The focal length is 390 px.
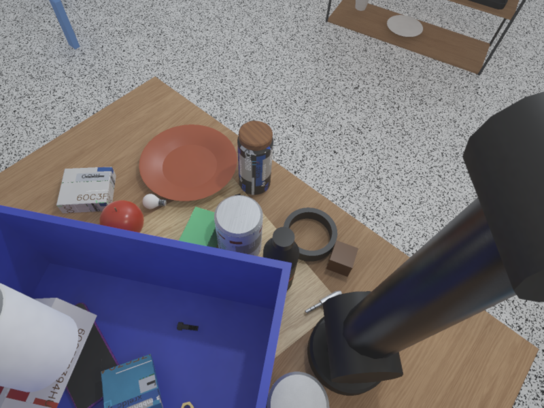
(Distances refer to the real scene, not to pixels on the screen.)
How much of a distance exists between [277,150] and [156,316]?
1.24 meters

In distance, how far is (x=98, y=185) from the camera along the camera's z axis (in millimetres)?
706

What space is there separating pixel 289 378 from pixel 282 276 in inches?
4.85

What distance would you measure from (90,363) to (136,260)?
16.4cm

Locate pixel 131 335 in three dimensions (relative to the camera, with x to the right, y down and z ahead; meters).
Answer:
(-0.213, 0.199, 0.595)

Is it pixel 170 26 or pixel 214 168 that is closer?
pixel 214 168

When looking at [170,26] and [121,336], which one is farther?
[170,26]

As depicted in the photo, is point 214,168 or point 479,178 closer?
point 479,178

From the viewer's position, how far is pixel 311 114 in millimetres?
1890

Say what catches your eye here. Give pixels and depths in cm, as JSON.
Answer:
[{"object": "plate", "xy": [188, 162], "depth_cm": 77.2}, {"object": "block", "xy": [342, 258], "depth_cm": 64.2}, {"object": "can", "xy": [239, 225], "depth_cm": 58.3}]

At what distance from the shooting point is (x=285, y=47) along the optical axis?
2.15 m

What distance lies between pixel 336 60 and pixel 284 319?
180.3cm

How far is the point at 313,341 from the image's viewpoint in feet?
1.88

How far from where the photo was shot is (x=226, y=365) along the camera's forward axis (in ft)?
1.90

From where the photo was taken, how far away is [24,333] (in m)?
0.40

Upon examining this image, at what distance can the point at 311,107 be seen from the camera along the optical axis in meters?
1.92

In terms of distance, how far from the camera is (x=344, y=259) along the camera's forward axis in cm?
64.2

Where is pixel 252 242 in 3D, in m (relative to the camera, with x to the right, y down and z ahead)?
(-0.030, 0.059, 0.608)
